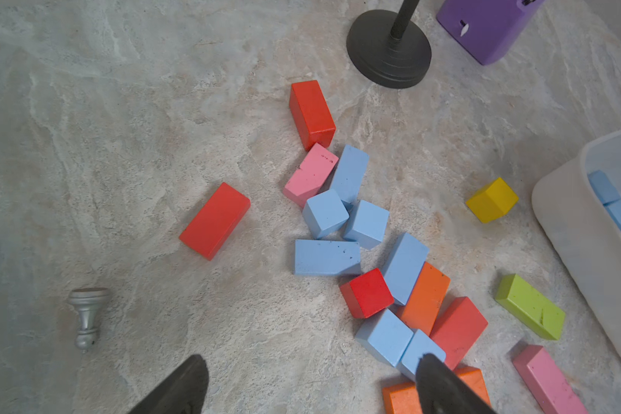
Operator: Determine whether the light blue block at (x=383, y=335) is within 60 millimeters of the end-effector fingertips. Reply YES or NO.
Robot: NO
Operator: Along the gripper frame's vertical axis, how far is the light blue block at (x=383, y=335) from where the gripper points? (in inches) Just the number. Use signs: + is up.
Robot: -2.9
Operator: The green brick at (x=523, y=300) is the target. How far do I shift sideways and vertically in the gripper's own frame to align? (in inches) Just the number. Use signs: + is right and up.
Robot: +7.8, -3.4
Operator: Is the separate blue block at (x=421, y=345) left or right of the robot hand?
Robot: right
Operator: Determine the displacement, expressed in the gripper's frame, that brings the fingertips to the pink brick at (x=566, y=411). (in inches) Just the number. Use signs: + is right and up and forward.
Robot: +8.5, -5.9, +2.4
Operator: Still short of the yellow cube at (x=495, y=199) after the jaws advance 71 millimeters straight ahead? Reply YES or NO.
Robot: YES
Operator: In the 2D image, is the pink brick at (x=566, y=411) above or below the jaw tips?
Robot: below
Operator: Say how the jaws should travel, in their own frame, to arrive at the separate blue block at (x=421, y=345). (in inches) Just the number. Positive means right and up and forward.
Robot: +3.3, -3.3, +2.8
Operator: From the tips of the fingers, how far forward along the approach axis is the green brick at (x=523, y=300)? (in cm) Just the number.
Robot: 11.9
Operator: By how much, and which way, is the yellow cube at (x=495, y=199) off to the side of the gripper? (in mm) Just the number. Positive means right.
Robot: +181
